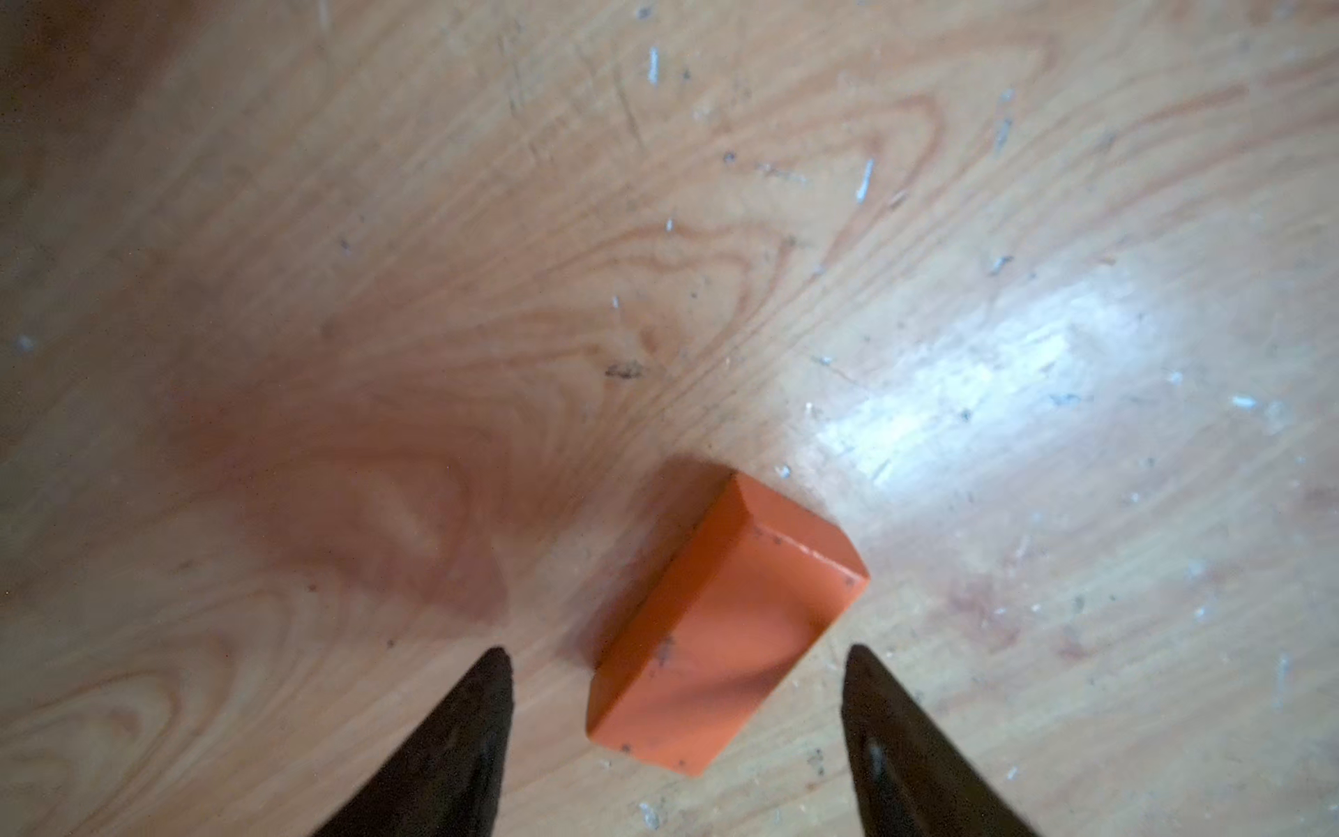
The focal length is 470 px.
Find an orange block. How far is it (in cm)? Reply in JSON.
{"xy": [764, 577], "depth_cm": 8.6}
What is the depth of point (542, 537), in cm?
9.7
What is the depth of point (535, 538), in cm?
9.7
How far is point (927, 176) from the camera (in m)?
0.077
